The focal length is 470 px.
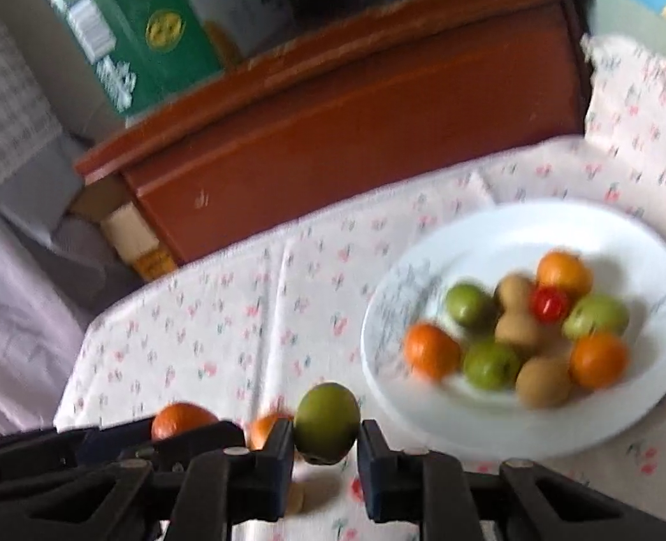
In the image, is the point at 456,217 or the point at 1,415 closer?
the point at 456,217

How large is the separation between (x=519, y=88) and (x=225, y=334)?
330 millimetres

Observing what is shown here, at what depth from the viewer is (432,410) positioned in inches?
9.29

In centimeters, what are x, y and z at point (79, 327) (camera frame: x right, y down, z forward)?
(-35.2, 7.3, 59.1)

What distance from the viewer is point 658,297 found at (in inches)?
8.88

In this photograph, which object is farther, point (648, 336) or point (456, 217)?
point (456, 217)

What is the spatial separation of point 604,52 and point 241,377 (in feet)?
1.262

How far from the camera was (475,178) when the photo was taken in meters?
0.400

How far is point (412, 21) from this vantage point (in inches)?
12.88

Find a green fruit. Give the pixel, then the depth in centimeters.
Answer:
(327, 423), 13.6 centimeters

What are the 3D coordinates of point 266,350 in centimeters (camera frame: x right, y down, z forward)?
(-5.0, 5.9, 34.7)

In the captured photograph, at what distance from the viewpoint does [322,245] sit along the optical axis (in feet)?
1.375

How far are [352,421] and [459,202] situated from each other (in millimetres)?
289

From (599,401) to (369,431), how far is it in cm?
14.5

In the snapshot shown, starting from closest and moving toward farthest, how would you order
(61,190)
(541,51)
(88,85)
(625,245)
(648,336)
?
(648,336) → (625,245) → (541,51) → (61,190) → (88,85)

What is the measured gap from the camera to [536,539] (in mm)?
60

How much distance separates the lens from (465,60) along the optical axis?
1.175 ft

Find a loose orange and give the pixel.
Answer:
[266,431]

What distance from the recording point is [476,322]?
0.261 metres
